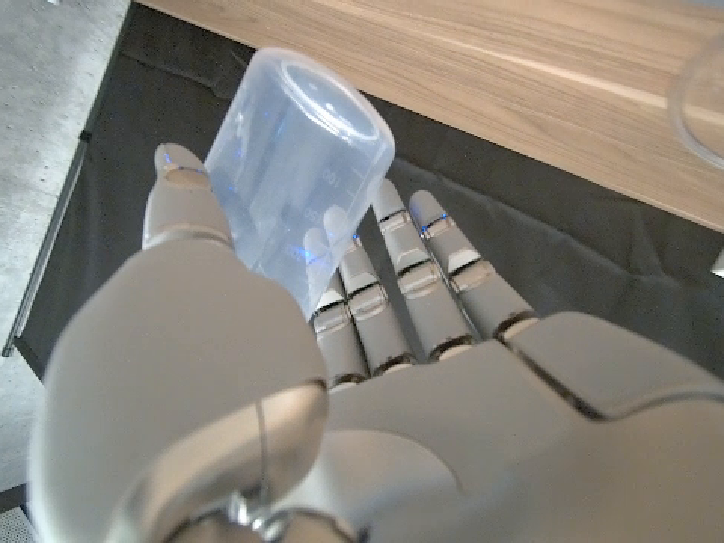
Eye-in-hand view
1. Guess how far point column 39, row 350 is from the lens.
About 33.7 inches.
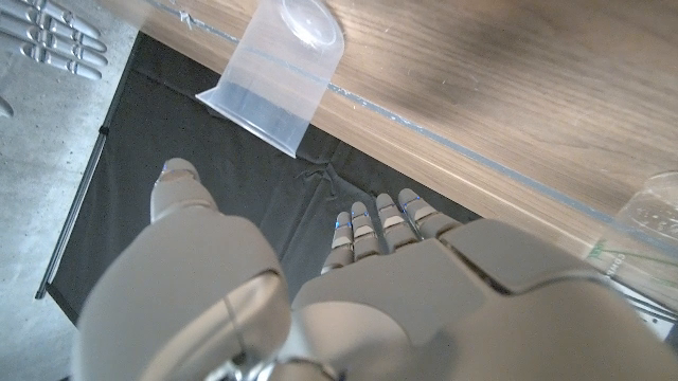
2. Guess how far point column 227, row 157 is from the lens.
About 25.7 inches.
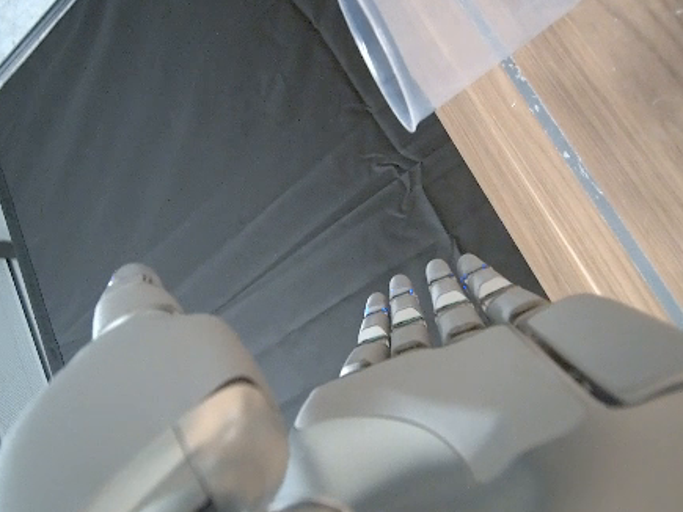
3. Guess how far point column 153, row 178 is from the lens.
About 27.6 inches.
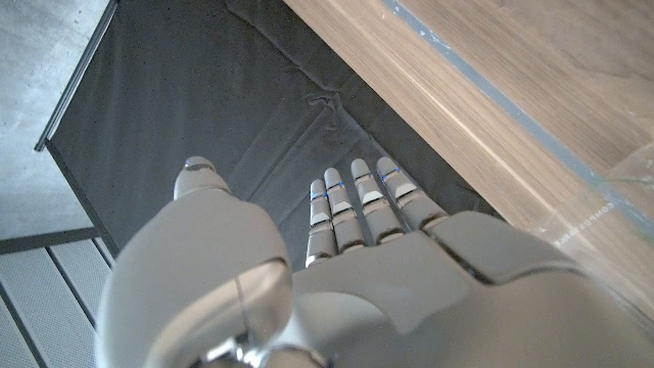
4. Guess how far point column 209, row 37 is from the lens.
About 25.1 inches.
